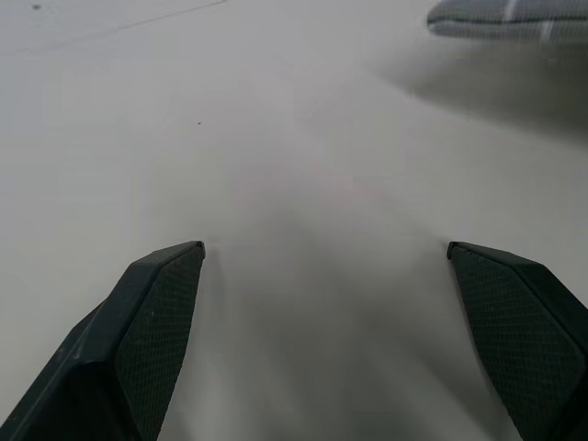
Relative to the camera, is pixel (467, 343) nearer than pixel (341, 194)?
yes

How much distance separates the camera from pixel (391, 231)?
10.8 centimeters

which one is more distant pixel (447, 378) or pixel (289, 214)
pixel (289, 214)

Looking at this photo, what's the depth of pixel (362, 325)?
9.3 centimeters

Estimate the distance between the camera and pixel (536, 13).
10.3 centimeters

Distance from pixel (341, 194) to pixel (536, 13)?
7.6 centimeters

How far would I have to move to get from pixel (289, 214) to pixel (467, 343) in a straight line?
6.1 centimeters

Report the point-to-point distance between pixel (391, 231) and pixel (447, 378).
4.2 centimeters

